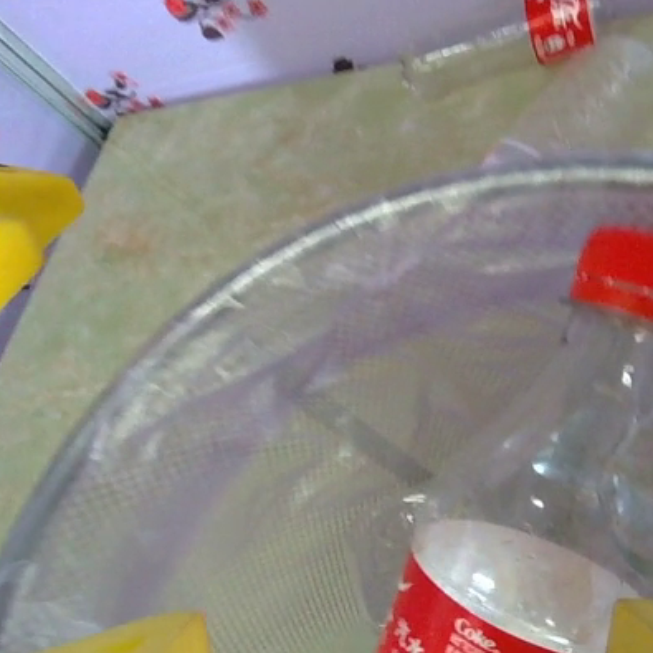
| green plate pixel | Green plate not found. |
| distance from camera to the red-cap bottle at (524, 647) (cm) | 13 |
